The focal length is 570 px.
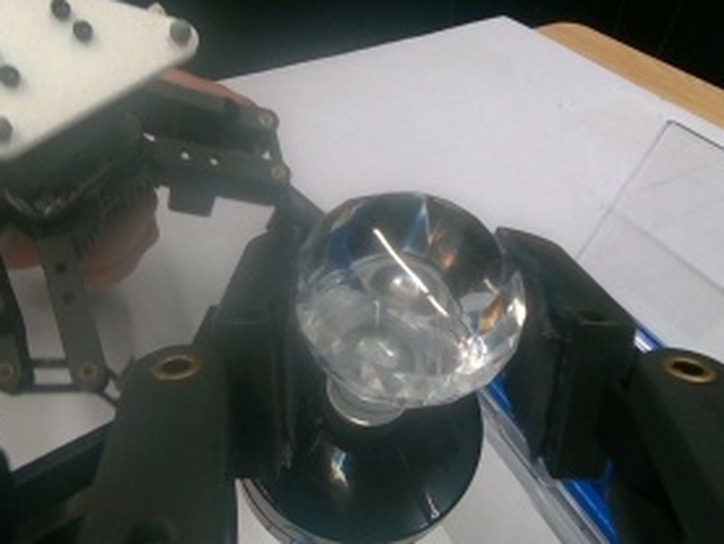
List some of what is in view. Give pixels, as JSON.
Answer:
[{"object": "clear crystal knob", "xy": [406, 270]}]

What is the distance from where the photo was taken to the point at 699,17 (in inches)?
51.08

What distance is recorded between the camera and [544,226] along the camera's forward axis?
34.3cm

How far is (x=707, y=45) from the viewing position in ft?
4.404

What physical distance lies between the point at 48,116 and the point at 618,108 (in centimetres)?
42.8

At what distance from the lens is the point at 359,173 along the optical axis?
0.377 m

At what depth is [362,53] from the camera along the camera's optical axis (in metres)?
0.512

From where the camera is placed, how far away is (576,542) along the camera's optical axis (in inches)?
8.33

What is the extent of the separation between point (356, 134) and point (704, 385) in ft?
1.206

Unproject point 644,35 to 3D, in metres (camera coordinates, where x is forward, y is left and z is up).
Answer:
(1.352, -0.675, 0.567)

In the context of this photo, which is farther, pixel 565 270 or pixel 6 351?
pixel 6 351

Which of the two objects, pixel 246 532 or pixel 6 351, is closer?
pixel 6 351

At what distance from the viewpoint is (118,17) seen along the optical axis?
0.457 ft

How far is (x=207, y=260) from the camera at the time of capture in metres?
0.317

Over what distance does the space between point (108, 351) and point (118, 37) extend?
0.173 m

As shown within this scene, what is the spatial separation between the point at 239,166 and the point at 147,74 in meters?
0.064

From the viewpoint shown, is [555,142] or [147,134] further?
[555,142]

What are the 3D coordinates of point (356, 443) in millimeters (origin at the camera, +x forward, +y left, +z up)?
(94, 1, -28)
